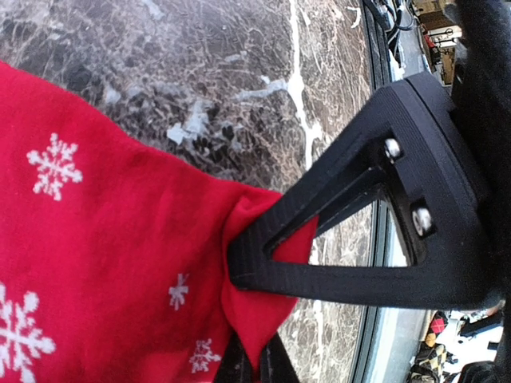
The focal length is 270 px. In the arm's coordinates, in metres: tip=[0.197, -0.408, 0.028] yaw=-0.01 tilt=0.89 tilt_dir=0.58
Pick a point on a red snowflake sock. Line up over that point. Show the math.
Red snowflake sock: at (117, 293)
Spot straight below the gripper: (251, 336)
Gap right in the image ≈ -0.047 m
Gap up in the image ≈ 0.028 m
Image right, in the arm's axes = (cos(yaw), sin(yaw)) = (cos(-0.01), sin(-0.01)) = (1.000, -0.010)
Image up, in the arm's axes = (-sin(yaw), cos(yaw)) = (0.010, 1.000)
Move = gap right × image right + gap up × image up = -0.047 × (1.000, -0.010) + 0.028 × (0.010, 1.000) = (-0.047, 0.028) m
Goal = tip + move = (0.197, -0.408) + (-0.047, 0.028) = (0.150, -0.380) m
Distance to move = √((-0.047)² + 0.028²) = 0.055 m
Lined up already (within 0.02 m)? 0.055 ≥ 0.02, so no
